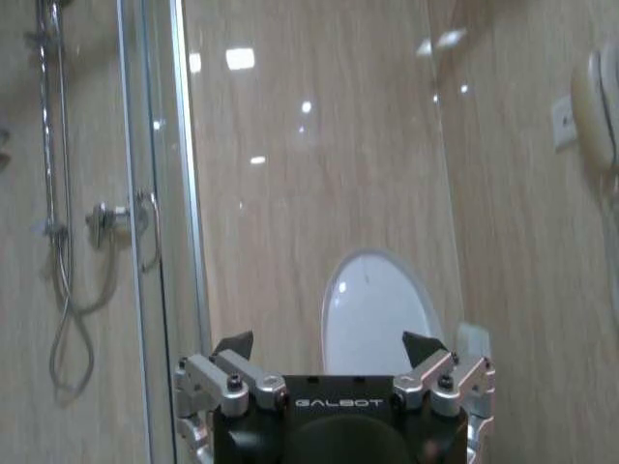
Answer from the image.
Input: Where along the depth axis is the surface at (364,112), counting from the camera?
Output: about 1.36m
Input: What's the as-the-crow-flies distance from the glossy beige wall tiles at (319,194) to the surface at (412,196)?
Output: about 0.41m
Input: Checking: how far is the surface at (537,374) from the surface at (364,112)?
Output: about 0.95m
Input: Where along the depth axis is the glossy beige wall tiles at (319,194), counting from the camera?
Output: about 1.31m
Input: Which has the larger distance to the camera, the surface at (412,196) or the surface at (537,374)?
Output: the surface at (412,196)
Input: How much distance separates the camera from the surface at (272,246)?
Output: about 1.27m
Input: Quick sanity check: the surface at (69,143) more than 2m out from the camera?
Output: no
